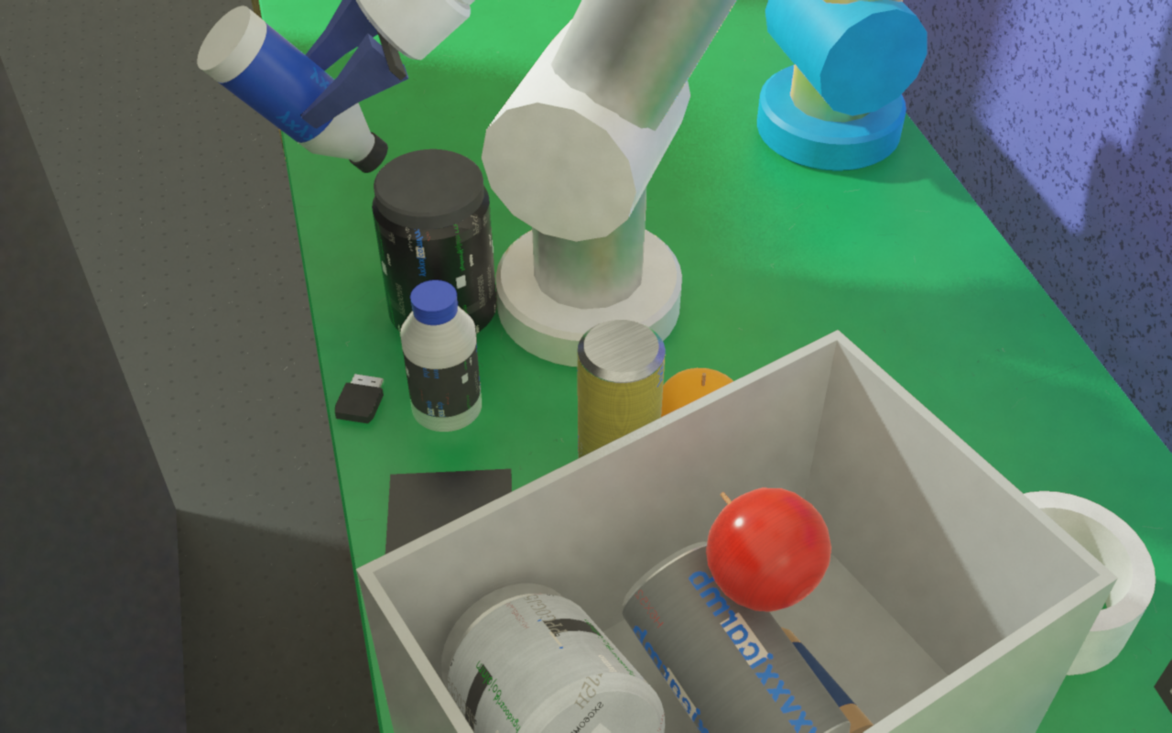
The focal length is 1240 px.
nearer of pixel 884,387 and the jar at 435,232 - pixel 884,387
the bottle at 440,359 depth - 82cm
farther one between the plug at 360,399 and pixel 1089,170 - pixel 1089,170
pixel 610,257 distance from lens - 88cm
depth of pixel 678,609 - 64cm
